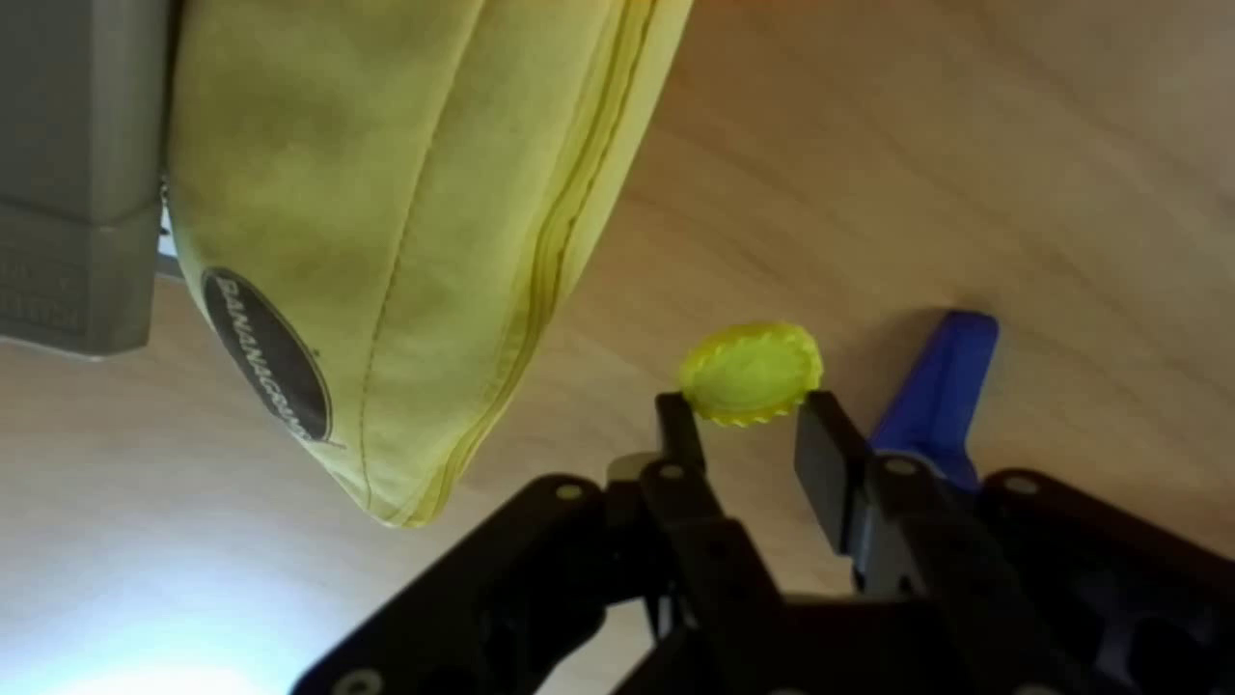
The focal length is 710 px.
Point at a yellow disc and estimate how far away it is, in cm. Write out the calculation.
Position in the image: (754, 373)
Edges: (679, 388), (822, 360)
Apparent size = sqrt((822 - 679)^2 + (388 - 360)^2) = 146 px
Real size: about 3.3 cm
Distance from the camera = focal length * real size / apparent size = 710 * 3.3 / 146 = 16.0 cm
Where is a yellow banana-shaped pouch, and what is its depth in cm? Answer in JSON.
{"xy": [415, 222], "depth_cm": 13.9}
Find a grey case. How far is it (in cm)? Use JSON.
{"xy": [76, 174], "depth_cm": 12.4}
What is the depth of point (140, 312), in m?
0.149
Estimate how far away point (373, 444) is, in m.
0.178
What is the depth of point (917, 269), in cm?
20.5
